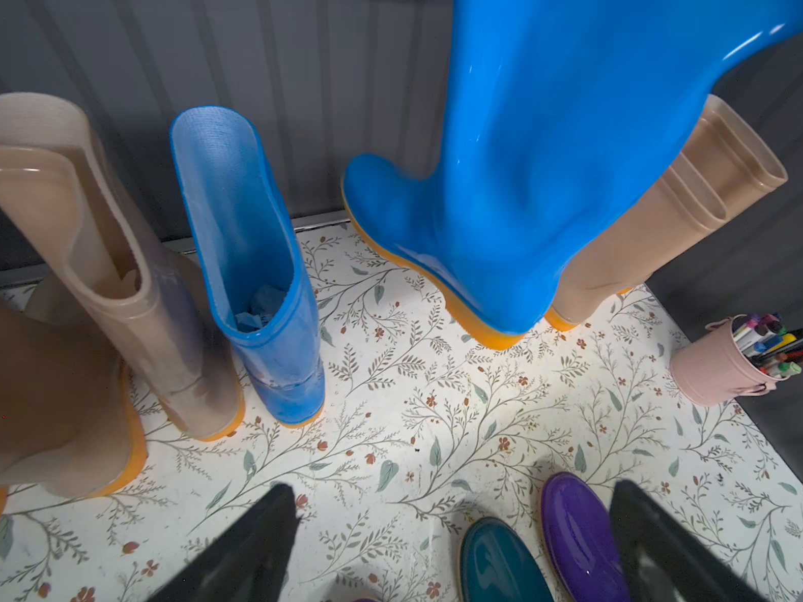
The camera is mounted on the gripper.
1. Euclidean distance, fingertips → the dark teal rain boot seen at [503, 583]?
I estimate 0.308 metres.
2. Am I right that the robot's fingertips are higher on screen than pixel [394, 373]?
No.
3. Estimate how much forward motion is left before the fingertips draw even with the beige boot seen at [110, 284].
0.090 metres or so.
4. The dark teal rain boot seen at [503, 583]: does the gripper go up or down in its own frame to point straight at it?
It's down.
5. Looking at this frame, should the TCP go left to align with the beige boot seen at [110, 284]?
Yes
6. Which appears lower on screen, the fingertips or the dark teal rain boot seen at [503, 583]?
In the camera image, the dark teal rain boot seen at [503, 583] appears lower than the fingertips.
